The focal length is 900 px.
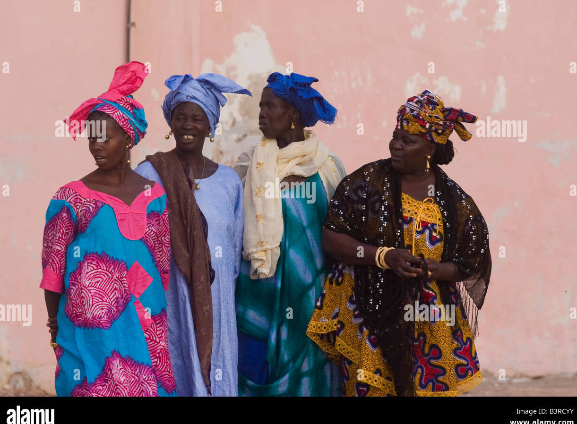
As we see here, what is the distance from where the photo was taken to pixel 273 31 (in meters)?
7.49

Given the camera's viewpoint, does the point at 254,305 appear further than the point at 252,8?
No

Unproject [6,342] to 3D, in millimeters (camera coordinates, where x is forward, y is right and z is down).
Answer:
(7495, -2346, 1087)

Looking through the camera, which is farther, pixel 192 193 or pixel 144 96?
pixel 144 96

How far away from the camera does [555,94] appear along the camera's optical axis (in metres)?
7.84

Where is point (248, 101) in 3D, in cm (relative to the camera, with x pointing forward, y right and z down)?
(751, -33, -92)

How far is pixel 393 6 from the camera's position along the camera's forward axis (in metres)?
7.61

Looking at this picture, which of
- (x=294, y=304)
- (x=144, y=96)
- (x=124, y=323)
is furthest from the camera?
(x=144, y=96)

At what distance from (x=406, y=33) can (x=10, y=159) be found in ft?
11.4

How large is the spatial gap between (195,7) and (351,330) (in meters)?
3.42

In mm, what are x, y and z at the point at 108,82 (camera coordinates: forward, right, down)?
(7453, -1485, -1069)

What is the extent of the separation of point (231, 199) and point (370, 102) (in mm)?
2550

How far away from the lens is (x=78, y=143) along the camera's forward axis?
7496 mm

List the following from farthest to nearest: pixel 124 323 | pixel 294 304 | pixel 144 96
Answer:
pixel 144 96, pixel 294 304, pixel 124 323

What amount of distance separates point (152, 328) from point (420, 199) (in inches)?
67.7

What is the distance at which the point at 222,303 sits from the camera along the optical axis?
5.32 metres

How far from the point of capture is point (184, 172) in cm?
520

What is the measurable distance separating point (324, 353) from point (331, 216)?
2.88 feet

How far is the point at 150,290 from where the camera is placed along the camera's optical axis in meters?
4.70

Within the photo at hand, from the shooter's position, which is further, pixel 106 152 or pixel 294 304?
pixel 294 304

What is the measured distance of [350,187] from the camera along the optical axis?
5312 mm

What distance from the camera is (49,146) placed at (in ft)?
24.5
